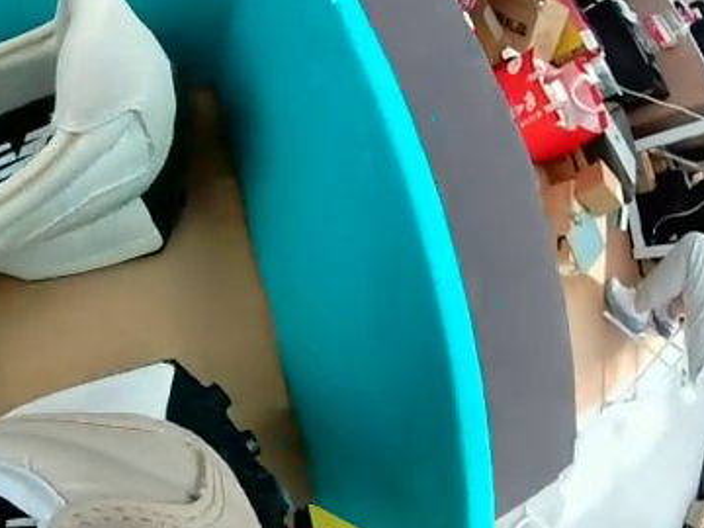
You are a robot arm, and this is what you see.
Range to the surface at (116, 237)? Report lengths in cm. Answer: 15.7 centimeters
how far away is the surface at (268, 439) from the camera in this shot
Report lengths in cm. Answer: 19.2 centimeters
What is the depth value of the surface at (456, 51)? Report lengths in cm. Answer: 30.9 centimeters
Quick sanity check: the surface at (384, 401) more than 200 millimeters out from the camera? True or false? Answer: false
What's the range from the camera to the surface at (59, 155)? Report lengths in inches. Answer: 3.6 inches
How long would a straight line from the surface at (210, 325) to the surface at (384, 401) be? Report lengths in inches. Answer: 4.4 inches
